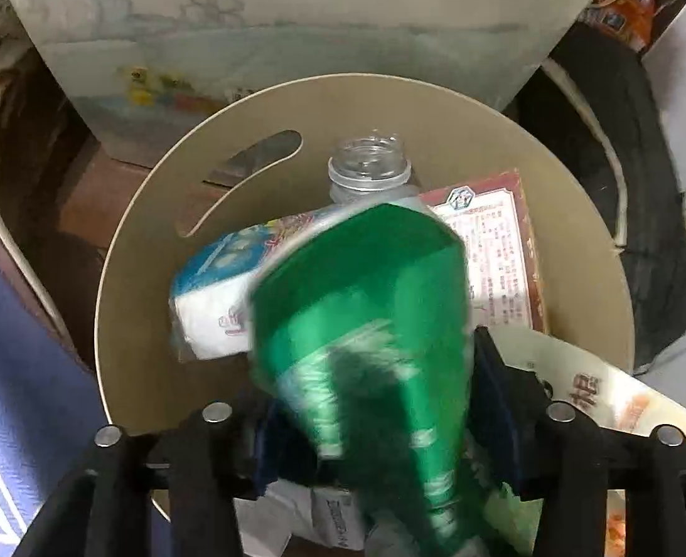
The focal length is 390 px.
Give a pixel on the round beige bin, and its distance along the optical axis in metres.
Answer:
(128, 278), 0.125 metres

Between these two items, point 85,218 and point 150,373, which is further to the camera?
point 85,218

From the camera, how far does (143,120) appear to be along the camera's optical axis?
264 mm

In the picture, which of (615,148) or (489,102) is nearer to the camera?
(489,102)

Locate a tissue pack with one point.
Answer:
[210,290]

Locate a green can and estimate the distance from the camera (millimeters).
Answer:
[373,347], 74 millimeters

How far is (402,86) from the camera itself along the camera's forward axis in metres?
0.159

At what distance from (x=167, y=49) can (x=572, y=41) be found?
0.639 metres

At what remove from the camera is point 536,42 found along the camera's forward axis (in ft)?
0.497

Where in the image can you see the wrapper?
[599,397]

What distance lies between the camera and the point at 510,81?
0.593ft

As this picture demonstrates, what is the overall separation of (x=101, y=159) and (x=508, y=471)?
46.1 cm

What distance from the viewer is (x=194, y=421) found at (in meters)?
0.079

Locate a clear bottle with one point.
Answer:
[368,168]

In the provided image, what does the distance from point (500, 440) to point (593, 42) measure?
73.2 cm

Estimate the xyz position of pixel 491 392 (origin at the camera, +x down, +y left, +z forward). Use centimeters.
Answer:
(2.8, -3.5, 8.6)

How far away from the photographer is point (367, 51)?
16.7 centimetres

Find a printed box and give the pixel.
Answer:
(493, 234)

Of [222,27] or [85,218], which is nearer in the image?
[222,27]

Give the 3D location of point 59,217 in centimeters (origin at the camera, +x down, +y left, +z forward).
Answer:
(-5.7, 31.4, 33.7)

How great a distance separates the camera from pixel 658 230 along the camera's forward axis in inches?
15.55

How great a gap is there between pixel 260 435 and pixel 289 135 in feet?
0.494

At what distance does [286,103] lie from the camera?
0.157m
